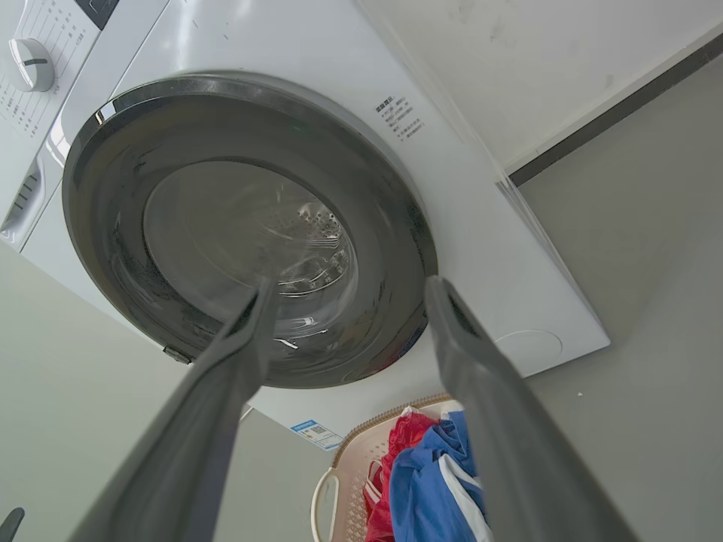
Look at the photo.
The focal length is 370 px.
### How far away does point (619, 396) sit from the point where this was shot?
21.6 inches

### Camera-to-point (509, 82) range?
35.0 inches

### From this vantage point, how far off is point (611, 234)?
29.1 inches

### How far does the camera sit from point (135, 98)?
13.5 inches

